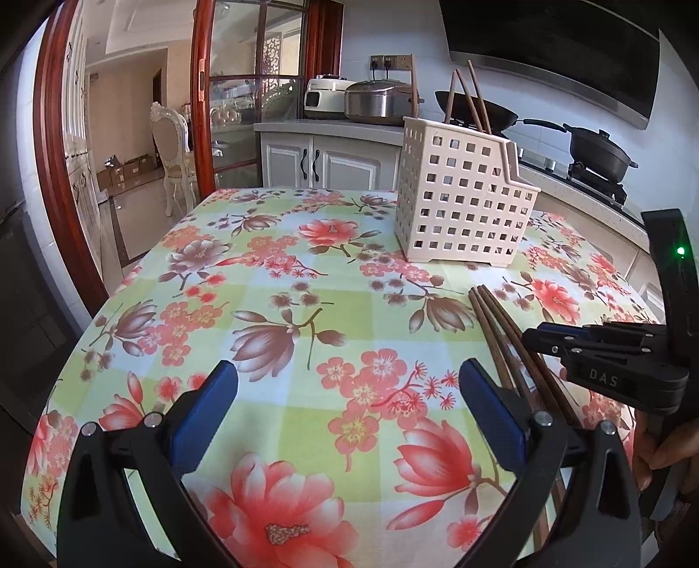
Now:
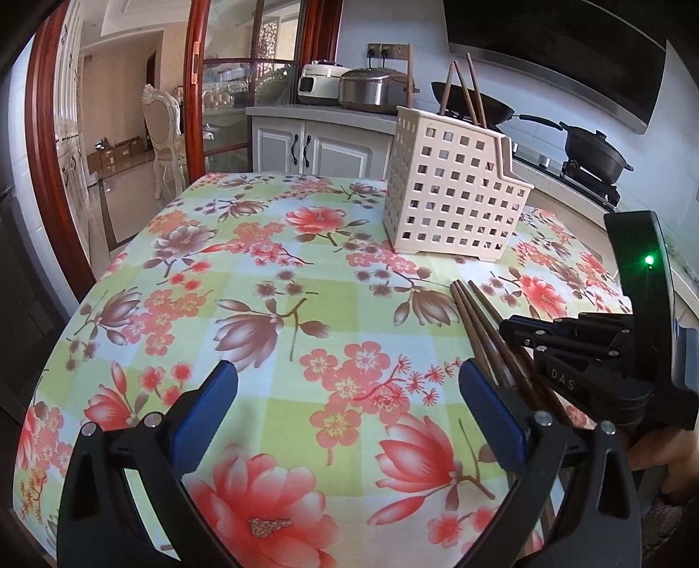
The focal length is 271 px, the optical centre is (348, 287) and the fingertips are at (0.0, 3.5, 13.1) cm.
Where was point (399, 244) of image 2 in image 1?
[411, 252]
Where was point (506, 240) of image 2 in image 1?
[516, 244]
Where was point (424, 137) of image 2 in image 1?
[432, 146]
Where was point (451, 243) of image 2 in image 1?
[462, 250]
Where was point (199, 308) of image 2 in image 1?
[215, 319]
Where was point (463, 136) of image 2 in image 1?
[469, 143]
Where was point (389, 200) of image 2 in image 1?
[400, 210]
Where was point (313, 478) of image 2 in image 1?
[331, 484]
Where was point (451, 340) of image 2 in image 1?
[466, 345]
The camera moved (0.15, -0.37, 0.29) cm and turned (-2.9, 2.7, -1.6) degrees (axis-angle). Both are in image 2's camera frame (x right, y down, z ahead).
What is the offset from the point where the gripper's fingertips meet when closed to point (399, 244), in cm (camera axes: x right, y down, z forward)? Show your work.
Same point in image 1: (411, 252)
Lens distortion: small
Without the rotation = (411, 252) rotated by (2.9, -2.7, 1.6) degrees = (399, 240)
Shift in y = 240 - 244 = -4 px, too small to triangulate
Estimated depth: about 27.6 cm
Right of the camera: about 5.3 cm
Down from the camera: about -4.5 cm
Offset = (right, down, depth) - fingertips = (5.3, -4.5, 27.6) - (0.0, 3.5, 13.1) = (5.3, -8.0, 14.5) cm
Between the fingers? no
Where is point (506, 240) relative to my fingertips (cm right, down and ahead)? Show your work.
Same point in image 1: (516, 244)
Lens distortion: too large to triangulate
Estimated depth: about 27.5 cm
Right of the camera: about 18.5 cm
Down from the camera: about -5.6 cm
Offset = (right, down, depth) - fingertips = (18.5, -5.6, 27.5) - (0.0, 3.5, 13.1) = (18.5, -9.1, 14.4) cm
Between the fingers? no
